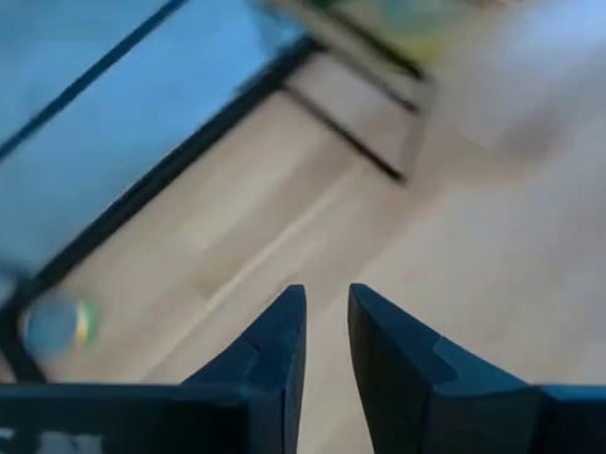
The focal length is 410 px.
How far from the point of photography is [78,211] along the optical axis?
146.2 centimetres

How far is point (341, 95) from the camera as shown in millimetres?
509

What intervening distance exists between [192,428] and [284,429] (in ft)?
0.10

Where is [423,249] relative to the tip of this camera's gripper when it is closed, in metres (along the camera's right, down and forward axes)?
(0.121, 0.003, 0.327)

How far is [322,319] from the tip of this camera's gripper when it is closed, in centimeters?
32.6

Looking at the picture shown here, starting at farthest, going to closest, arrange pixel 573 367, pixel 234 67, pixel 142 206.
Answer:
1. pixel 234 67
2. pixel 142 206
3. pixel 573 367

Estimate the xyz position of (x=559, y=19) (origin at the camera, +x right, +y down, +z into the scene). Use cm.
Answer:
(30.9, -25.0, 50.4)

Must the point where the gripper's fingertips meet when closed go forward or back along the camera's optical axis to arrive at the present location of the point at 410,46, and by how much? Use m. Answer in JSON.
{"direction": "forward", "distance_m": 0.197}

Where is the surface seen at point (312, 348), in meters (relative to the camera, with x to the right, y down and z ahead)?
(0.009, 0.125, 0.418)

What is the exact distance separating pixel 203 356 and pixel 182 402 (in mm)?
425

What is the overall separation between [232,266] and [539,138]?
0.37m

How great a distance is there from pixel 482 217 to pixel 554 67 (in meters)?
0.21

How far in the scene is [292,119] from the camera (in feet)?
1.67

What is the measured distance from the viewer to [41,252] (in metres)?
1.43

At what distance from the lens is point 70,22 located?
1.80 m

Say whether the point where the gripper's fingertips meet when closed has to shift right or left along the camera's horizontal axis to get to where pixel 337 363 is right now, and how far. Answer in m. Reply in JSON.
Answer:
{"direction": "right", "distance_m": 0.029}

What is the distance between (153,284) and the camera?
1.516ft

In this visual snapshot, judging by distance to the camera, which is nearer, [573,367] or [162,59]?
[573,367]

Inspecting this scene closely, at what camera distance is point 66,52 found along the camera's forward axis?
1.75 meters

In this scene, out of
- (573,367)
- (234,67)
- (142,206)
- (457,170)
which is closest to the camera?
(573,367)

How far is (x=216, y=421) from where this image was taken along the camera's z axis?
3.5 centimetres

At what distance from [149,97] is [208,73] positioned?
0.838 feet

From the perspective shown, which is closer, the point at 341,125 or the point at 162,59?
the point at 341,125

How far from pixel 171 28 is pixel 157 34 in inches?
2.55

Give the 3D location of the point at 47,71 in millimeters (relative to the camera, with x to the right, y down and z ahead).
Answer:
(-1116, -681, 1727)

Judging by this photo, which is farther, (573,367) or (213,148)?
(213,148)

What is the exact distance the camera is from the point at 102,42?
1.74 metres
